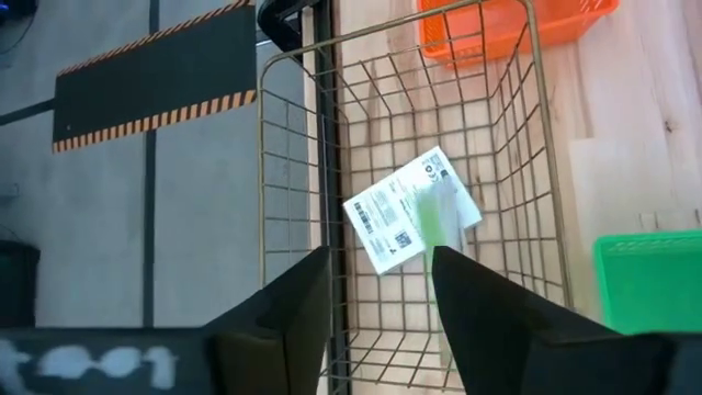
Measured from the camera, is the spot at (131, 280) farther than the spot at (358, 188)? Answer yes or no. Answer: yes
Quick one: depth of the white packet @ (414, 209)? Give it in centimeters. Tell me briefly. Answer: 34.7 centimeters or so.
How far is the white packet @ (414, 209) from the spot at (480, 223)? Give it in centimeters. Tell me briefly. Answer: roughly 6.5 centimeters
